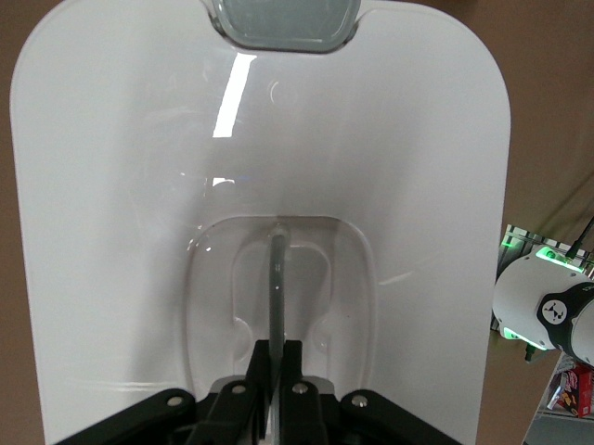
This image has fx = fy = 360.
Question: How far off is point (377, 151) from whoever took this picture? A rough figure will do.
Answer: ~19 centimeters.

Question: depth check: point (209, 66) vs point (339, 315), which is farther
Answer: Point (339, 315).

Question: How far is point (427, 296) from where the picture was taken? A rough figure will do.
Answer: ~21 centimeters.

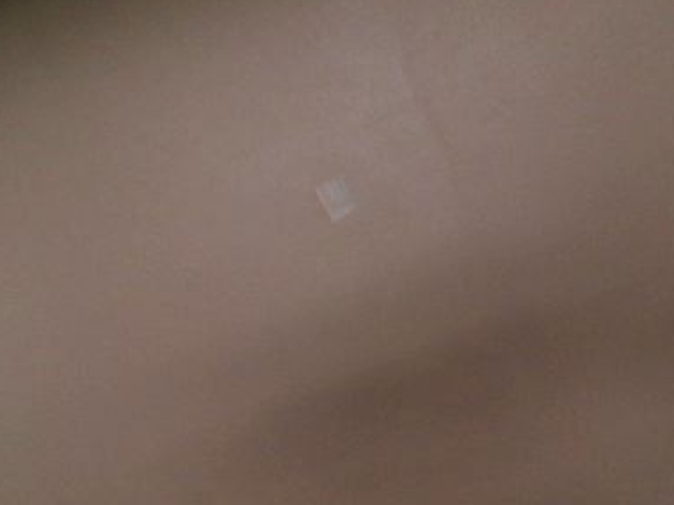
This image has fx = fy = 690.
Question: How far off is point (104, 468) from whoever took this picture? A rough figure will do.
Answer: ~53 centimeters.

Question: How far is point (48, 495) from where the picture was taken? A rough figure will do.
Answer: ~53 centimeters.

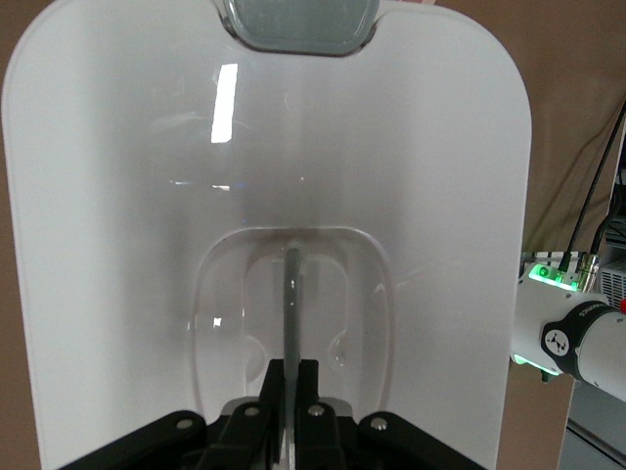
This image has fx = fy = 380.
Question: How far off is point (153, 350) from whoever took this picture? A rough figure will do.
Answer: ~19 centimeters.

Question: How far is point (583, 136) from where the picture was taken? A rough figure will do.
Answer: ~64 centimeters.

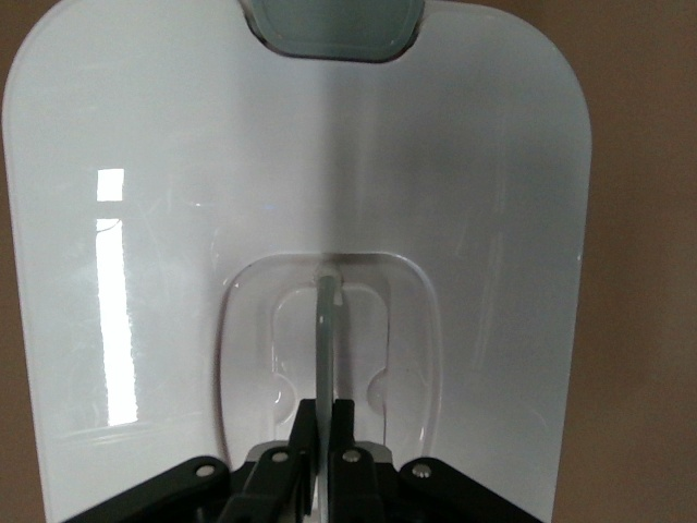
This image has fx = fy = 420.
Question: How far off is point (123, 375) from whoever took this picture? A rough figure will do.
Answer: ~20 centimeters.

Question: How far is point (148, 70) from where the picture was taken? A rough figure will do.
Answer: ~18 centimeters.

